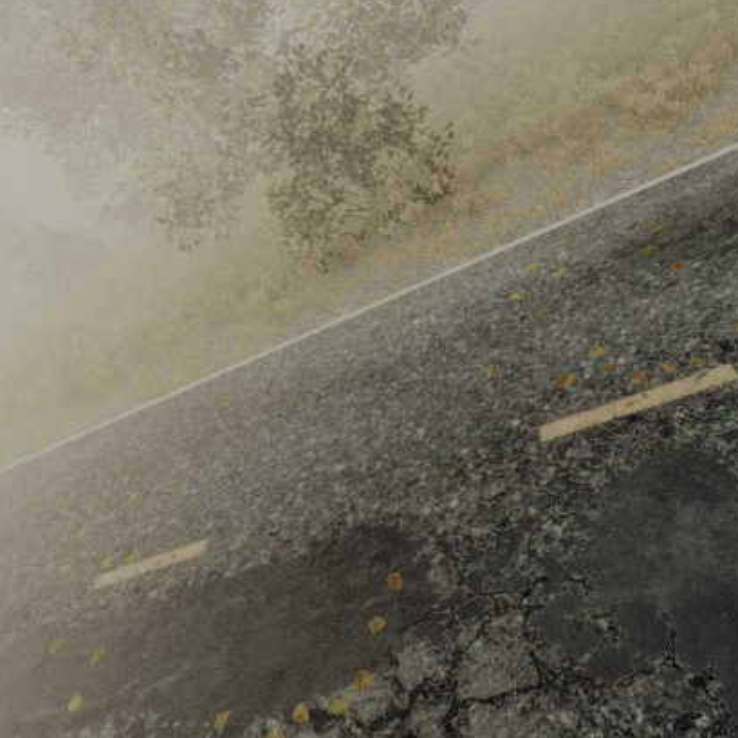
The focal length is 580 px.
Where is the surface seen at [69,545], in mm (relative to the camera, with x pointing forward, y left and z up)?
(7744, 3675, -2112)

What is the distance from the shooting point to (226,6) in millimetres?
10586

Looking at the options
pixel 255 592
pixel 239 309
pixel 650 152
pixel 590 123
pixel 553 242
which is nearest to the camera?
pixel 255 592

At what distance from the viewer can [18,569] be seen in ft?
26.2

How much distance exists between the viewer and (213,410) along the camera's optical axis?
27.9 ft

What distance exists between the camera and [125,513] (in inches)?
299

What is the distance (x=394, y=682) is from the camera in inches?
160

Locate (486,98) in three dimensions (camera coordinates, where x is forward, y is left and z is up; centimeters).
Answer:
(1349, -293, 677)

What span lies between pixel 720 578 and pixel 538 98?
10.8 metres

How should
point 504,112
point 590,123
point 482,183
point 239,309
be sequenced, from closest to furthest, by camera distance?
point 590,123
point 482,183
point 239,309
point 504,112

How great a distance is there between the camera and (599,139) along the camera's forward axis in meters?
8.92

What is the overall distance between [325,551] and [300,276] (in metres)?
7.19

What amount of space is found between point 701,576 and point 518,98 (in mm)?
11848

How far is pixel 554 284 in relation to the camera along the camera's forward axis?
247 inches

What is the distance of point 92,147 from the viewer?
2017cm

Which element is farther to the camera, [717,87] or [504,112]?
[504,112]

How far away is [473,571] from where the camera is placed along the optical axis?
4.29 m

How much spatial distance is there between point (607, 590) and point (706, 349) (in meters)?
2.11

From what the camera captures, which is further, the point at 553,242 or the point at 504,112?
the point at 504,112

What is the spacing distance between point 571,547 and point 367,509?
6.20ft

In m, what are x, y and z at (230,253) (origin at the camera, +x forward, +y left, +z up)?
(15.07, 3.60, 3.10)

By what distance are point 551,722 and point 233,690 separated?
245 cm

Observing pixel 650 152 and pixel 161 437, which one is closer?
pixel 650 152
